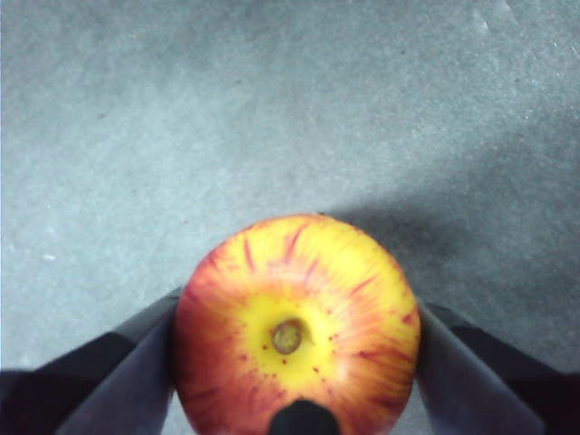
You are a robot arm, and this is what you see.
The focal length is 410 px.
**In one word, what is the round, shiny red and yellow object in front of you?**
Apple

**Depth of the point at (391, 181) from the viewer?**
Roughly 158mm.

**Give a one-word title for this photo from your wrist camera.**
Apple

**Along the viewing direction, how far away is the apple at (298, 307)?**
Roughly 95mm.

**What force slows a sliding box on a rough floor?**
Friction

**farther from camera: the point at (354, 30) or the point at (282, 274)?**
The point at (354, 30).

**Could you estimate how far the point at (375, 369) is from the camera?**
Roughly 91mm.

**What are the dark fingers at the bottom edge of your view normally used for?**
Gripping objects

